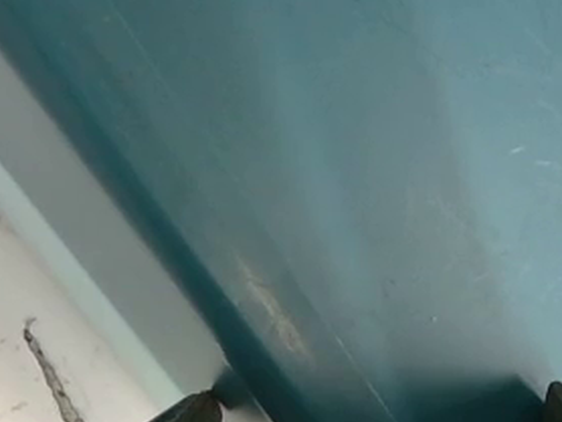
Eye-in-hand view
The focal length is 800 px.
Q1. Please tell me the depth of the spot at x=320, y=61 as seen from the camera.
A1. About 5.0 in

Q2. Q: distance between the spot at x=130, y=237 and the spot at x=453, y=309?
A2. About 2.2 in

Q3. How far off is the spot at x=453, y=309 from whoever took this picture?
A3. About 5.3 in

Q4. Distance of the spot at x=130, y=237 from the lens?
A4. About 4.8 in

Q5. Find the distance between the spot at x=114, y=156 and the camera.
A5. About 4.5 in

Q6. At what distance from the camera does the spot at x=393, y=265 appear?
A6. About 5.1 in

